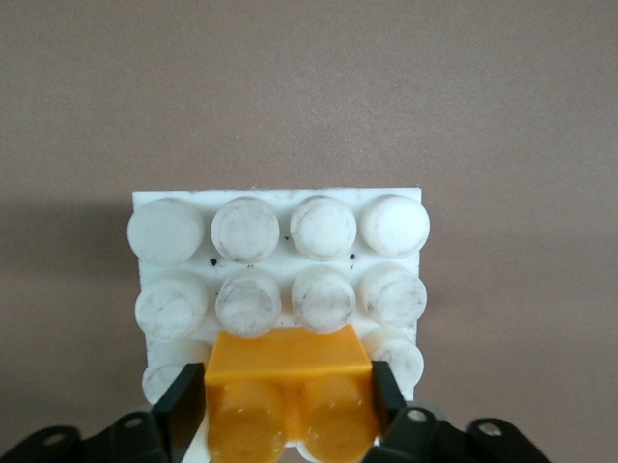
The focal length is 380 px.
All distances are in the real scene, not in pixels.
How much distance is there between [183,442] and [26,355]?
0.094 metres

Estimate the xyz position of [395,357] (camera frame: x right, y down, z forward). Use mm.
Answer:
(37, 55, 168)

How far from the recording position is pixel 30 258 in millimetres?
161

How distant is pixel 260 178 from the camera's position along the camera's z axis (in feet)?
0.551

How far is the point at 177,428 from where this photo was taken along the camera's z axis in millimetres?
123

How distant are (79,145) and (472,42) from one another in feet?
0.589

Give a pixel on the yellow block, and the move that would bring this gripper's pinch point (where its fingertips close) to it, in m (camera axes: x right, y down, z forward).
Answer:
(290, 363), offset (0.002, -0.014, -0.024)

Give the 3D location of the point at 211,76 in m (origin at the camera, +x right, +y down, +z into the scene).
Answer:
(-0.043, -0.068, 0.159)

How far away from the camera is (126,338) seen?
17.2 cm

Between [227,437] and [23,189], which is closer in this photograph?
[227,437]

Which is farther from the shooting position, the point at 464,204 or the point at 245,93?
the point at 464,204

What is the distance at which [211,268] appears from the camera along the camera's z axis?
16.2cm

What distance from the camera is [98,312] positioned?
0.169m

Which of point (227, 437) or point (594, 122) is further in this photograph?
point (594, 122)

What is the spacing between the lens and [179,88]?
0.518ft

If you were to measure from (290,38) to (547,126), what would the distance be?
0.130 metres

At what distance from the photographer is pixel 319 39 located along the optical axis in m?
0.162

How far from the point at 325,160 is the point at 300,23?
59mm
